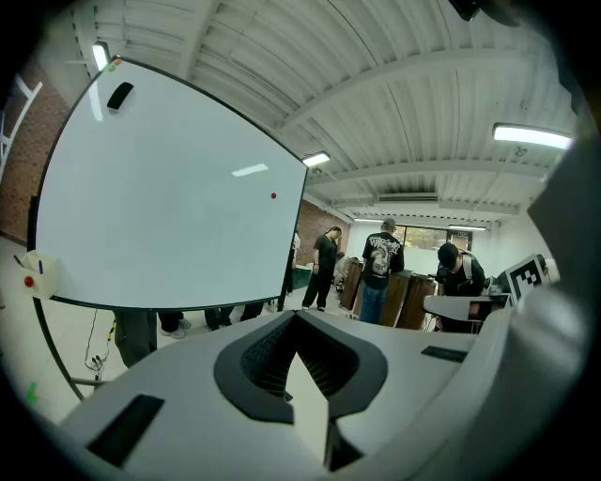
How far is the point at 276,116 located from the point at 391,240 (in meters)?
2.344

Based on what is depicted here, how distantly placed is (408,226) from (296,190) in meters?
5.985

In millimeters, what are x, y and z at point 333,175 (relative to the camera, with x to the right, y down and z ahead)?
(804, -1497, 3121)

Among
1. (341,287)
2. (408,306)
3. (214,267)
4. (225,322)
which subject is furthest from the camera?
(341,287)

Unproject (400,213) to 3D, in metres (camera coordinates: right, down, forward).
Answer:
(3.847, -0.959, 4.708)

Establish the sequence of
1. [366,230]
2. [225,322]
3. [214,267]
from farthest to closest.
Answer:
1. [366,230]
2. [225,322]
3. [214,267]

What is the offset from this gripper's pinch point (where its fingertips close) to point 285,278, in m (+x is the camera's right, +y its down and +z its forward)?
(-0.099, 0.212, 0.812)

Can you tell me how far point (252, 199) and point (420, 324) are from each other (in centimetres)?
253.9

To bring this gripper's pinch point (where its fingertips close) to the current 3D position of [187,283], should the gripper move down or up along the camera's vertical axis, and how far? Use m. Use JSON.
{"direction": "down", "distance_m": 0.128}

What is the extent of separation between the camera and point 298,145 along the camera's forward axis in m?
2.351

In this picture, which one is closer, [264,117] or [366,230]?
[264,117]

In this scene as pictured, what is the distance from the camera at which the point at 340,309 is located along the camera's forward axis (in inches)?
109.80

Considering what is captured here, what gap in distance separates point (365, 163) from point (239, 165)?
8.954 feet

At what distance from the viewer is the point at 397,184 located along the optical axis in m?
2.874

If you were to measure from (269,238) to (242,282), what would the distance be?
278 mm

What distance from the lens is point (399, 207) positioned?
3267 mm

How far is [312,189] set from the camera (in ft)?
13.734

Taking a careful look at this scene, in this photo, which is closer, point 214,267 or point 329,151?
point 214,267

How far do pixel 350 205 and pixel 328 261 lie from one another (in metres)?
2.576

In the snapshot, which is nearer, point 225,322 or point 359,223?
point 225,322

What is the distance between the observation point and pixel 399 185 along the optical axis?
2879 mm

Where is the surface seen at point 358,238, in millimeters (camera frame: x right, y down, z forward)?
(2298, -26, 5318)

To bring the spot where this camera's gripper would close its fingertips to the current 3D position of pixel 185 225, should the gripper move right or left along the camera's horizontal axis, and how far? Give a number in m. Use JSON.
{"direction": "left", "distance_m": 0.440}

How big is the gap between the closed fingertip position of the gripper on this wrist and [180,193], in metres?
0.588

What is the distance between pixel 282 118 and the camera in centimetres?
174.8

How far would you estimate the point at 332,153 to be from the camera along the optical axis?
2412 mm

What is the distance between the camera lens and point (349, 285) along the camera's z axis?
2443 millimetres
